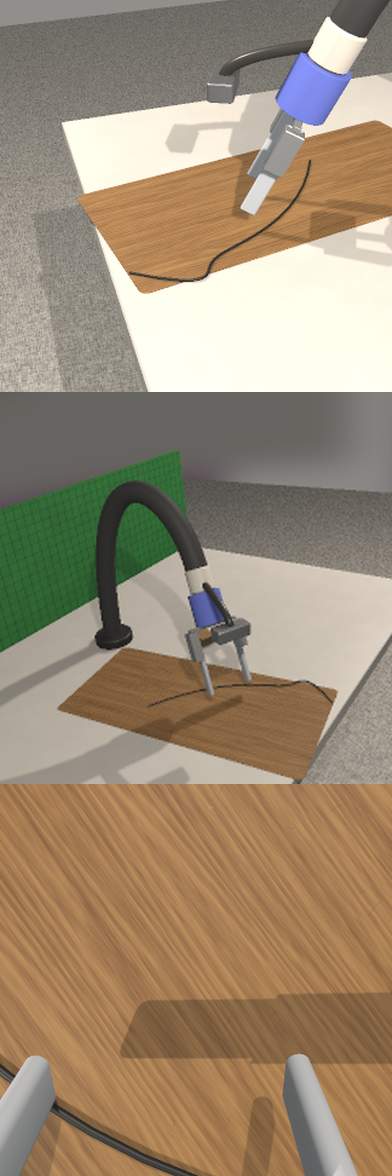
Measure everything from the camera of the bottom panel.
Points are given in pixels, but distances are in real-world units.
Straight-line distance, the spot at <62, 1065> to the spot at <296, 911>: 11.1 cm.
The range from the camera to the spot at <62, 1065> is 15.3 cm.
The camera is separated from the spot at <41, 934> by 15.2 cm.
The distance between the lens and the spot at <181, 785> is 15.3 cm.
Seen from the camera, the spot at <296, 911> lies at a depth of 15.4 cm.
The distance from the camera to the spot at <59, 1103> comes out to 15.3 cm.
